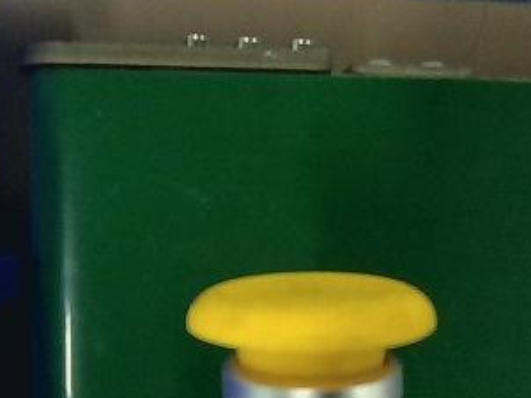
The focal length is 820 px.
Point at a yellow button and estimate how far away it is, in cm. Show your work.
Position in the image: (315, 328)
Endpoints: (188, 329), (434, 329)
Apparent size = 434 - 188 = 246 px
Real size ~ 4.0 cm
Depth = focal length * real size / apparent size = 820 * 4.0 / 246 = 13.3 cm
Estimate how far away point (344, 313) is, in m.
0.125
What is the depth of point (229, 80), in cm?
21.3
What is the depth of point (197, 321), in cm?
13.3
